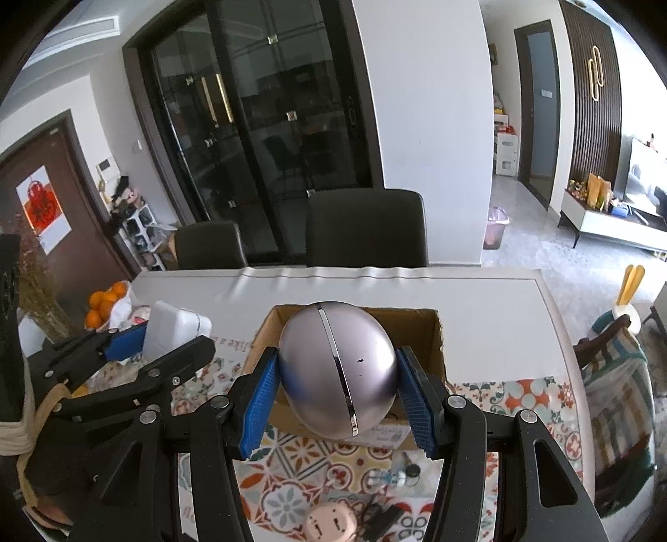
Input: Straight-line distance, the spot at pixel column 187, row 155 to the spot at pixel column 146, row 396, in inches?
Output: roughly 76.6 in
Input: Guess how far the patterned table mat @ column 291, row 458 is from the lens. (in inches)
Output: Around 12.6 in.
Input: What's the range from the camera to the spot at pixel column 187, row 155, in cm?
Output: Roughly 143.8 cm from the viewpoint.
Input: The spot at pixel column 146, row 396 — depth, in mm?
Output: 84 mm, roughly.
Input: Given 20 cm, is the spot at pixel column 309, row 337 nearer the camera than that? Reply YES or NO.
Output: YES
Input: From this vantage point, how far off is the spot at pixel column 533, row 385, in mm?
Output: Its depth is about 313 mm.
